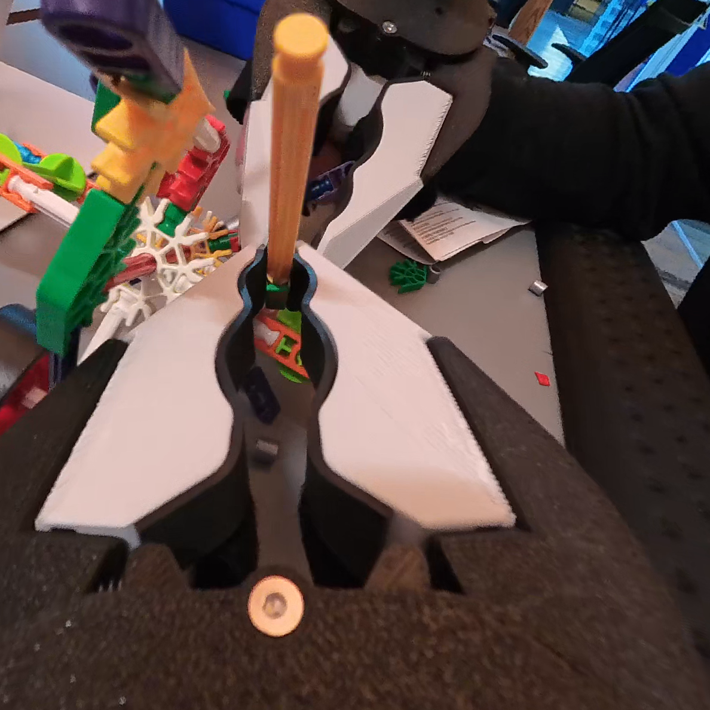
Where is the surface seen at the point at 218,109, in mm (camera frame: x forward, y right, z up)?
(385, -123, 216)

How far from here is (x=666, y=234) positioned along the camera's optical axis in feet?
9.964

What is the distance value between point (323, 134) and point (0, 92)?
0.259m

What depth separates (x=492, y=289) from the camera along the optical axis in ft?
1.163

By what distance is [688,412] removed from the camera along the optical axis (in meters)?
0.304

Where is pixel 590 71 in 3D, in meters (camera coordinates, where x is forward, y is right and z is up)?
(1.846, 0.864, 1.086)

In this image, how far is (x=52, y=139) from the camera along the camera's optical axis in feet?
0.877

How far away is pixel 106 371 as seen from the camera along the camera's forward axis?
0.270ft

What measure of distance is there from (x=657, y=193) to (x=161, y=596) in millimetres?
467

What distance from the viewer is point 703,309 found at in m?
0.384

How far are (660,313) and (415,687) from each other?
1.280 ft

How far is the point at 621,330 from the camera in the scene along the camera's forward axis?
0.339 m

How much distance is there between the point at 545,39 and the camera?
4.377 meters

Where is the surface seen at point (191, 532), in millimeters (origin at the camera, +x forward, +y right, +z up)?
(69, -24, -25)

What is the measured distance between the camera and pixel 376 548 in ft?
0.245
